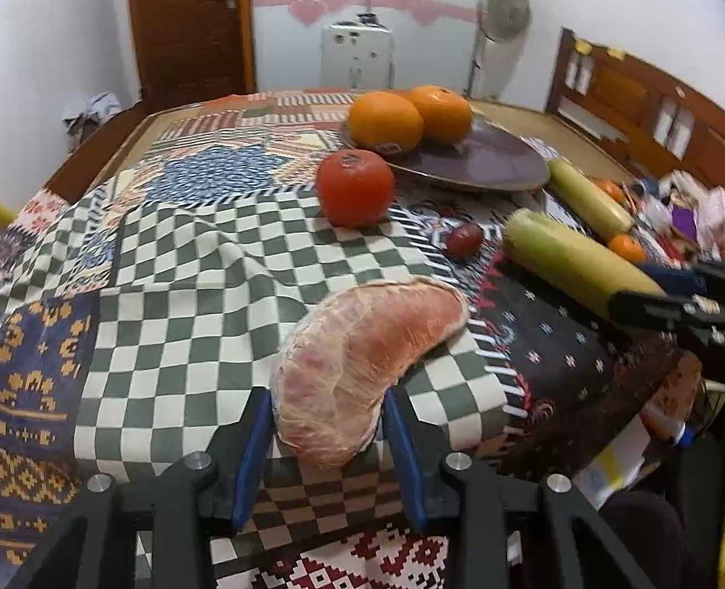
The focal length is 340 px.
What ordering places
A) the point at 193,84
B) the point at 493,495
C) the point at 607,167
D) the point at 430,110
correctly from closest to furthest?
the point at 493,495 < the point at 430,110 < the point at 607,167 < the point at 193,84

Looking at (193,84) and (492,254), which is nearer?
(492,254)

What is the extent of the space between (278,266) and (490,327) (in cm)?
11.6

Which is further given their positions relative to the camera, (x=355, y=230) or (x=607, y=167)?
(x=607, y=167)

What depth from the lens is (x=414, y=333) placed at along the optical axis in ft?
0.443

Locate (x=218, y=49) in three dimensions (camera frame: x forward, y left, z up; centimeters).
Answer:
(190.6, 101.4, 184.7)

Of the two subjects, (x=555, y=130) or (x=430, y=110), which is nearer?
(x=430, y=110)

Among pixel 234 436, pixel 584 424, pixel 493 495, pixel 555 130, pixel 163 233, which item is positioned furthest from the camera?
pixel 555 130

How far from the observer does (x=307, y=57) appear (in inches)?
67.18

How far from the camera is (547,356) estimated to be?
0.148 m

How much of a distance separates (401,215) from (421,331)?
0.365 feet

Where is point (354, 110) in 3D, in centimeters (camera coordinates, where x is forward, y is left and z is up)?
(24.8, 0.4, 14.7)

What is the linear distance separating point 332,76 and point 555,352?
1.873m

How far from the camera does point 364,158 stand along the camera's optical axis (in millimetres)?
188

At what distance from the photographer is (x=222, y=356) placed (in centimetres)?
14.1

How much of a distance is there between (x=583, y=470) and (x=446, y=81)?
2381mm

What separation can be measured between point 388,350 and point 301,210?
0.430ft

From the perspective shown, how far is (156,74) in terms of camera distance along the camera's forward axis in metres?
1.882

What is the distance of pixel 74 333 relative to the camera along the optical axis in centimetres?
13.6

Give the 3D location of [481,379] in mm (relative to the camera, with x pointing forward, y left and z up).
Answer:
(139, -52, -36)

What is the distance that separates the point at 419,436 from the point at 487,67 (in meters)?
2.348

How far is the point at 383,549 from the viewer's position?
15.2cm

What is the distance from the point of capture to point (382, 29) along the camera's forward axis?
137.7 centimetres
